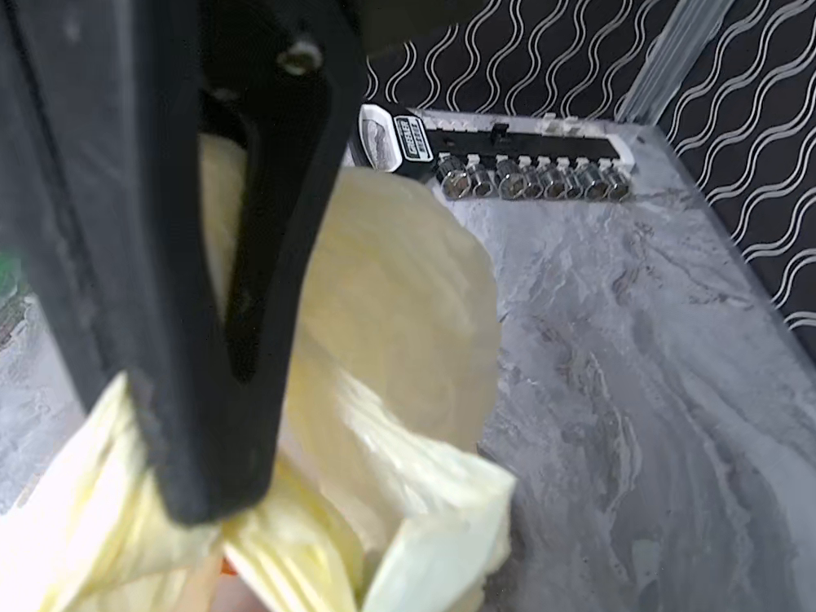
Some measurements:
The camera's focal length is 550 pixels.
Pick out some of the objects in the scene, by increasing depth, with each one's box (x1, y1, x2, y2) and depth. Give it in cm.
metal socket: [435, 155, 471, 200]; 55.4 cm
metal socket: [497, 157, 528, 200]; 57.5 cm
metal socket: [543, 165, 571, 200]; 57.5 cm
metal socket: [575, 165, 609, 200]; 57.8 cm
black socket set rail: [427, 122, 633, 201]; 58.4 cm

